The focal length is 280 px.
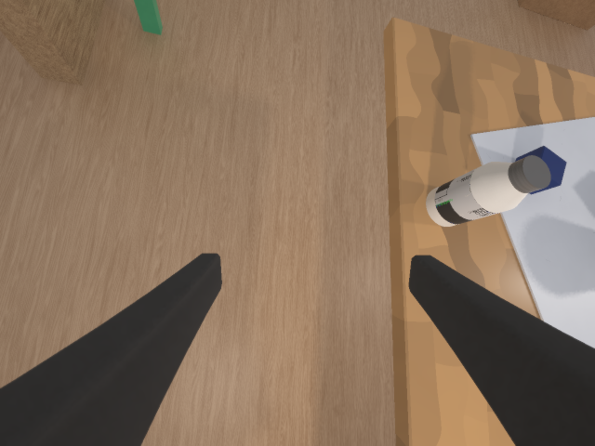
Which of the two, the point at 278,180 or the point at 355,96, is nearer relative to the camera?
the point at 278,180

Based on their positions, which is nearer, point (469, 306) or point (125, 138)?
point (469, 306)

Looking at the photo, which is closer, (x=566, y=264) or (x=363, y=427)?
(x=566, y=264)

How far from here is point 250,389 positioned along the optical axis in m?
0.955

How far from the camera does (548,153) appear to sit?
0.348m

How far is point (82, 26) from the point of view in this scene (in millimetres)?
1003

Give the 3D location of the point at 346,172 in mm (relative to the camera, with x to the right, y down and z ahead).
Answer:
(213, -221, 1235)

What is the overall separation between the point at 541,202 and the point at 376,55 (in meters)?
1.337

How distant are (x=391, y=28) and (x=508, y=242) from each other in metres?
0.326

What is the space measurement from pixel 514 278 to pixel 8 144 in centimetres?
140.6

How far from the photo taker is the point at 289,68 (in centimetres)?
128.6

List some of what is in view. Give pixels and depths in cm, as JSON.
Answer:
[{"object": "bottle", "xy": [486, 190], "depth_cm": 26.1}]

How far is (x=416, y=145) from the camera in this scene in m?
0.353

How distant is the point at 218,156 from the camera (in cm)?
111.1

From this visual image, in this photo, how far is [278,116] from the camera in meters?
1.216

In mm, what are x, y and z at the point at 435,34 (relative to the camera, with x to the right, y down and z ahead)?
(198, -270, 407)

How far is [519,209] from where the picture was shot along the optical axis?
0.367m

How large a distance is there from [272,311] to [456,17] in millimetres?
1934
